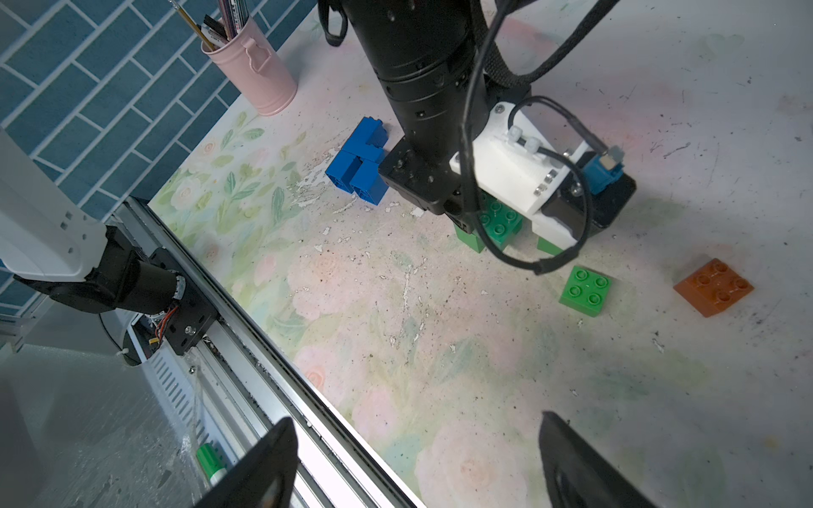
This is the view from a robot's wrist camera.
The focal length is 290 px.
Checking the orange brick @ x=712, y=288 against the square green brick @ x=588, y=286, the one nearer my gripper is the square green brick.
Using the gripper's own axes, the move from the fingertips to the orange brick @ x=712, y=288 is 238 mm right, 30 mm down and 133 mm forward.
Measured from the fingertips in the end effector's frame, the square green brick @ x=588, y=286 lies 157 mm right, 45 mm down and 158 mm forward.
